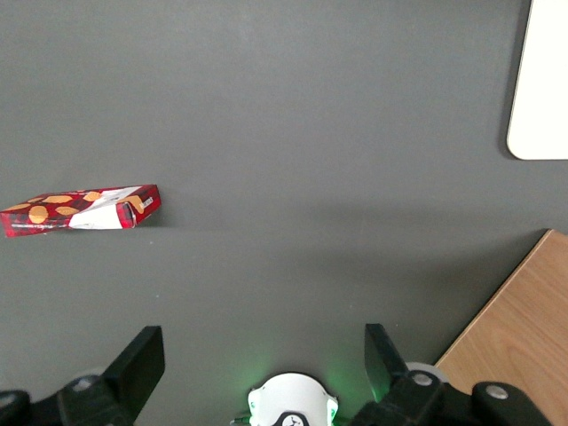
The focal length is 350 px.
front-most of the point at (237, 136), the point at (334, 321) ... point at (237, 136)
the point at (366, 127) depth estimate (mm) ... 545
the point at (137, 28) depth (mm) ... 518
